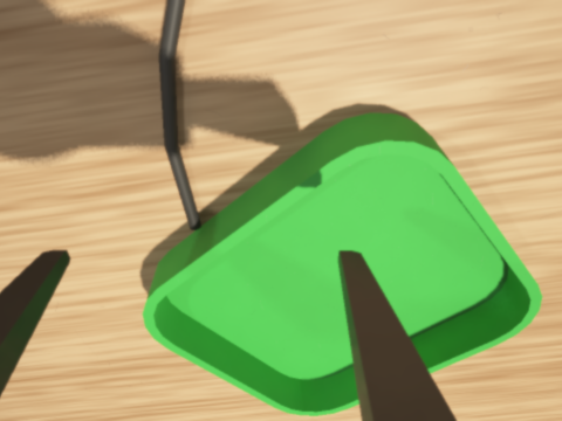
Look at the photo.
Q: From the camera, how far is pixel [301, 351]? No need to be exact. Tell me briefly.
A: About 0.24 m.
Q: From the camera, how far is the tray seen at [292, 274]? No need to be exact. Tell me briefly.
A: About 0.20 m.
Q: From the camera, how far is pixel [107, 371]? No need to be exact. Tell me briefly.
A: About 0.25 m.
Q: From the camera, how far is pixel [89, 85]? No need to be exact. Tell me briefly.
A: About 0.15 m.
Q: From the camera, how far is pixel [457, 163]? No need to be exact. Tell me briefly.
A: About 0.17 m.
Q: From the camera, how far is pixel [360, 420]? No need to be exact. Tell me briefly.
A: About 0.30 m.
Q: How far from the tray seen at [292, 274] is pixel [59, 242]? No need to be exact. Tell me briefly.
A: 0.11 m or so.
